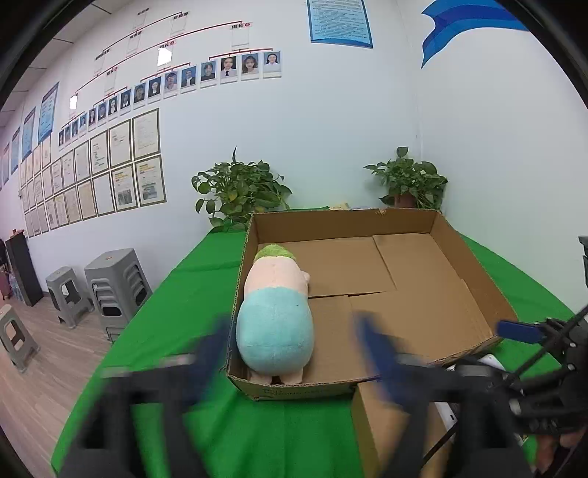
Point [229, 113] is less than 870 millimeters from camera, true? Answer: no
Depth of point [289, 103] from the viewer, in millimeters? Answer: 1085
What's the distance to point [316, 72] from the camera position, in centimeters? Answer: 100.3
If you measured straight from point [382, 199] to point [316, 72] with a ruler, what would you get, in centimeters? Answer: 88.2
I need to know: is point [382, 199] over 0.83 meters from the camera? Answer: yes
